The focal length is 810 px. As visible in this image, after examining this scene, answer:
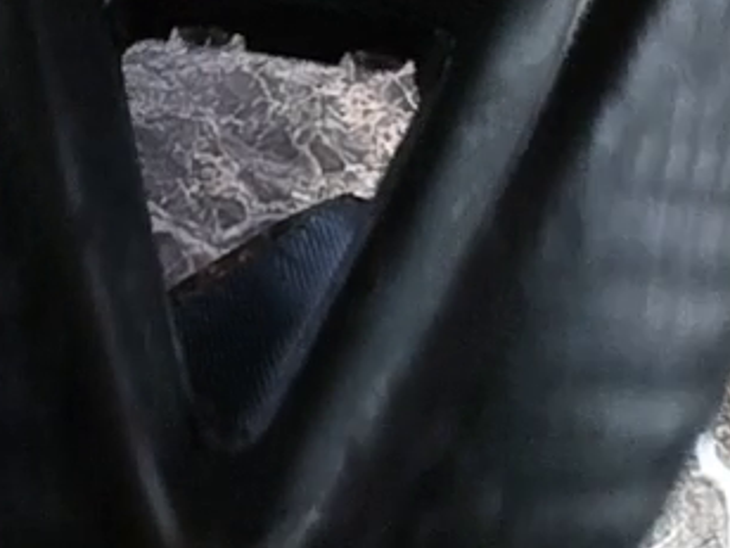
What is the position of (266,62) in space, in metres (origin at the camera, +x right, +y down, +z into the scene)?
(-0.026, -0.056, 0.209)

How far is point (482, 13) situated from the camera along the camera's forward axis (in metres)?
0.082

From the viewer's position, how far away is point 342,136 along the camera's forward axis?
0.622 feet

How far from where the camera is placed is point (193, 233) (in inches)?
6.62

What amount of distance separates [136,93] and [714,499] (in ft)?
0.534

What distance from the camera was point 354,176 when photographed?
7.10 inches

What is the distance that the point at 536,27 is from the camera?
83 mm

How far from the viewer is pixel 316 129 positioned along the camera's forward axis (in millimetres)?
191

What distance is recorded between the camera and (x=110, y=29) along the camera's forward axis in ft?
0.254

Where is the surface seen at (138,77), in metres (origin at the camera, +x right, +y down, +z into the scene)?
(-0.060, -0.052, 0.204)

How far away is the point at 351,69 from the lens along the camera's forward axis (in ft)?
0.676

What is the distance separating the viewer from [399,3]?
0.263 ft

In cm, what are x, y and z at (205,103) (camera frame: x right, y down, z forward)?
(-4.0, -4.2, 19.7)
